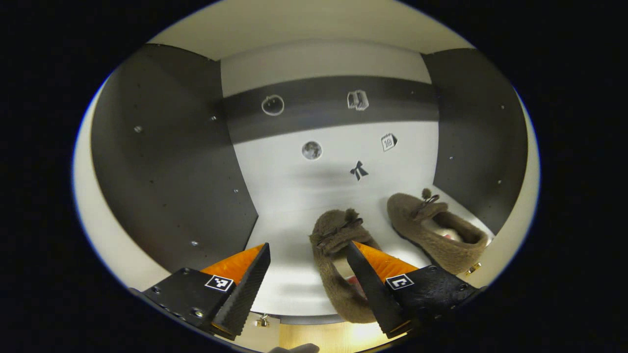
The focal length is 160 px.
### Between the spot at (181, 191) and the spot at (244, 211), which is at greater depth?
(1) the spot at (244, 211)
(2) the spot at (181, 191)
1

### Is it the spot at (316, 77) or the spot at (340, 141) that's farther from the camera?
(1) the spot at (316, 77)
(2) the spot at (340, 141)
2

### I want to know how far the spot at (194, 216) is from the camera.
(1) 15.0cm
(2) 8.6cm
1

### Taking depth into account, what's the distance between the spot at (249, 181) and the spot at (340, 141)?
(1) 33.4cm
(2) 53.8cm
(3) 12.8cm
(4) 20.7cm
4

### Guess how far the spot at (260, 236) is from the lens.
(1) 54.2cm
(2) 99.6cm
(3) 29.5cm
3

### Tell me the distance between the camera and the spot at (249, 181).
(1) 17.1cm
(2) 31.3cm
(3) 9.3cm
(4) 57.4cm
2

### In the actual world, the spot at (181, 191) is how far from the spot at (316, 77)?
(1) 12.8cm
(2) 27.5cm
2

